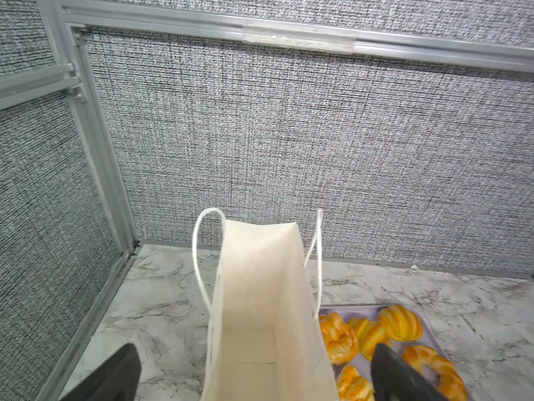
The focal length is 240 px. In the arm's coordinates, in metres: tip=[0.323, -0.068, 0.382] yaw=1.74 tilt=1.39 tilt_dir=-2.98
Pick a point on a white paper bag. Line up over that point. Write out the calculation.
White paper bag: at (269, 380)
Spot straight below the gripper: below the image
Gap right in the image ≈ 0.067 m
Gap up in the image ≈ 0.131 m
Image right, in the arm's axes = (cos(yaw), sin(yaw)) = (cos(1.74), sin(1.74)) = (-0.168, 0.986)
Image up, in the arm's axes = (-sin(yaw), cos(yaw)) = (-0.986, -0.168)
Move = gap right * image right + gap up * image up = 0.067 * (-0.168, 0.986) + 0.131 * (-0.986, -0.168) = (-0.140, 0.044) m
Target = tip + move = (0.323, -0.068) + (-0.140, 0.044) = (0.183, -0.024) m
Length of the move = sqrt((-0.140)^2 + 0.044^2) = 0.147 m
Already lined up (within 0.02 m)? 0.147 >= 0.02, so no
